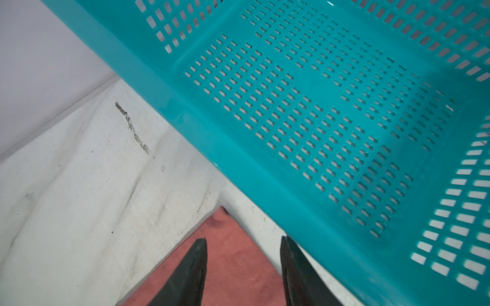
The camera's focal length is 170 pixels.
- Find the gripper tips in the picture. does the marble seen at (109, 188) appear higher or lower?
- higher
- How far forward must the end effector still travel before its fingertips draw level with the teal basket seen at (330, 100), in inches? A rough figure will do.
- 5 inches
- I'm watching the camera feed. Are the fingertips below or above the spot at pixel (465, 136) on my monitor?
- below
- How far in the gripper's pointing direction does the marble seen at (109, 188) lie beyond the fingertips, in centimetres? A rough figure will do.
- 8 centimetres
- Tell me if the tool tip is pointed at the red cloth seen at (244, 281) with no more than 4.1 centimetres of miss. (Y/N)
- N
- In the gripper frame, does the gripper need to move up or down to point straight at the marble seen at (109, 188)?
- down
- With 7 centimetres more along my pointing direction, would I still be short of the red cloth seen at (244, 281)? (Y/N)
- N
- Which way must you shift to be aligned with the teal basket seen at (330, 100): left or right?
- right
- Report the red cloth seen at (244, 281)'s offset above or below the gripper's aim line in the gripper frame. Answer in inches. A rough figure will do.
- 3 inches down
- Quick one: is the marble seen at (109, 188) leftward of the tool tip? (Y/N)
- Y
